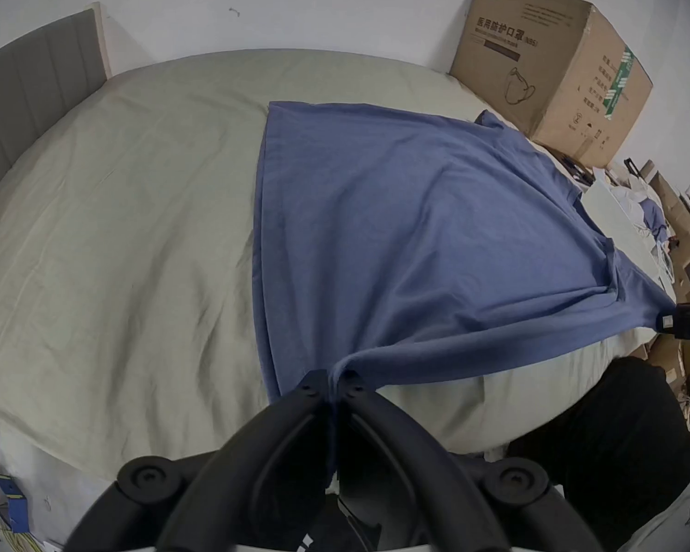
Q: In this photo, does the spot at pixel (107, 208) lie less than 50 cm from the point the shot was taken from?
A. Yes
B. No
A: A. Yes
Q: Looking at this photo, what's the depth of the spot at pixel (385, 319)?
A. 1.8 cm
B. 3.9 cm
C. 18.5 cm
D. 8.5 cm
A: C. 18.5 cm
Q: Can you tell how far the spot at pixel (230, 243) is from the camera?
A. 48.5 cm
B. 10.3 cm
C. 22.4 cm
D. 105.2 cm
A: C. 22.4 cm
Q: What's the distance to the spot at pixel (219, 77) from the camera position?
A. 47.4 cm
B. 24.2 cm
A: A. 47.4 cm
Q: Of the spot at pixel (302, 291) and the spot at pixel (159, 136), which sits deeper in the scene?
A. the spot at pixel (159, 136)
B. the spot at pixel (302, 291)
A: A. the spot at pixel (159, 136)
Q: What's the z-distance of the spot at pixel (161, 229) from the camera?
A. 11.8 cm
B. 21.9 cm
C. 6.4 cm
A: B. 21.9 cm
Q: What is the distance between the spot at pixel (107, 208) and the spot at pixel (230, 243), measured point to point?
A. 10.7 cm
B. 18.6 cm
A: B. 18.6 cm
